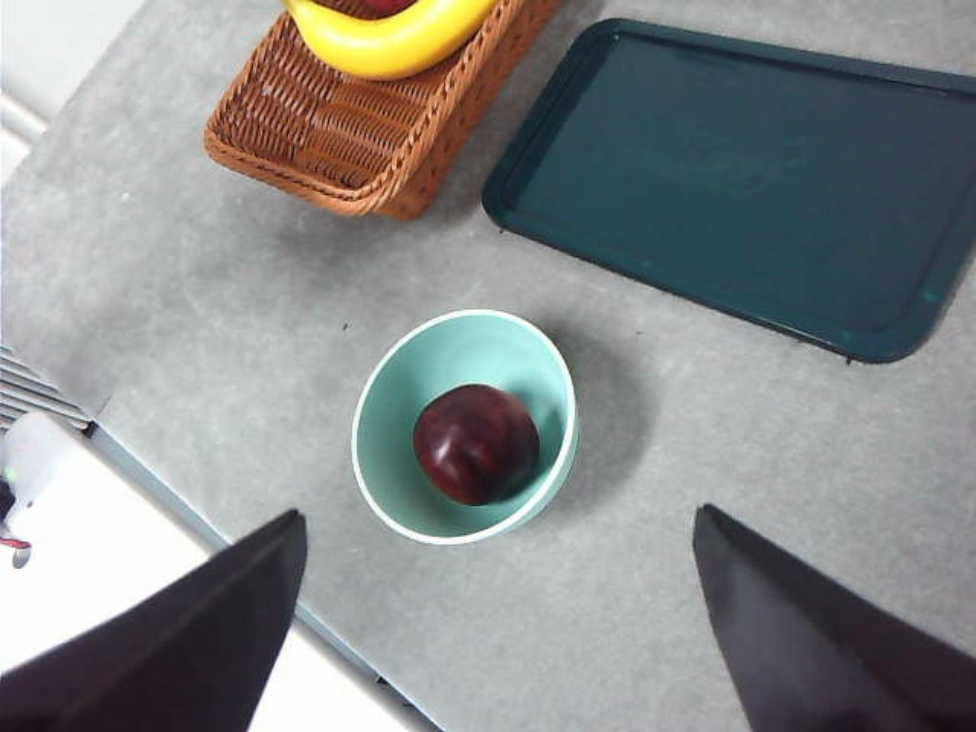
where's the basket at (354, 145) from the tool tip, lateral vertical and depth
In inches, please.
4.2 left, 1.5 up and 16.8 forward
aim check on the plum at (476, 435), tolerance 1 inch
Reply YES or NO.
NO
Is the dark tray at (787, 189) located at the right of the gripper, in this picture? Reply YES or NO.
YES
What is the fingertip distance to the teal bowl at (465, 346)? In inches, please. Number only.
10.2
Based on the hand-eye camera, up or down to aim at the dark tray?
up
Moving forward 3 inches along where it's aimed, does the hand stay short of the plum at (476, 435)? Reply YES or NO.
YES
Robot, how far forward along the approach axis is the dark tray from your fingertips? In inches, please. Number only.
10.8
